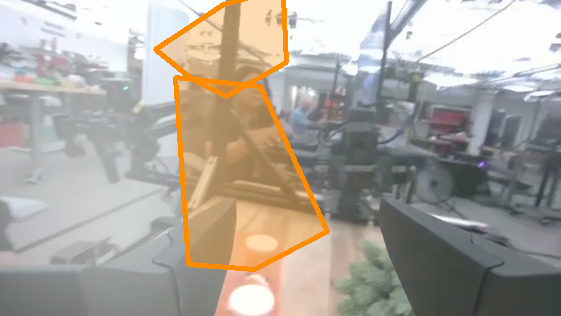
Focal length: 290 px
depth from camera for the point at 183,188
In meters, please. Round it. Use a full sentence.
Seen from the camera, the point at 183,188 lies at a depth of 0.8 m.
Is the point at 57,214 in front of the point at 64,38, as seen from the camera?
yes
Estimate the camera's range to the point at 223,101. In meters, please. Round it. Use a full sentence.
From where the picture was taken, the point at 223,101 is about 0.7 m away.
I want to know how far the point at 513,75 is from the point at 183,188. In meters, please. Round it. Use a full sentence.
The point at 513,75 and the point at 183,188 sit about 4.6 m from each other.
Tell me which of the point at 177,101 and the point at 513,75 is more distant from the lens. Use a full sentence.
In this photo, of the point at 177,101 and the point at 513,75, the more distant one is the point at 513,75.
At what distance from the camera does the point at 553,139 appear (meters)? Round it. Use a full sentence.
From the lens, the point at 553,139 is about 3.9 m away.
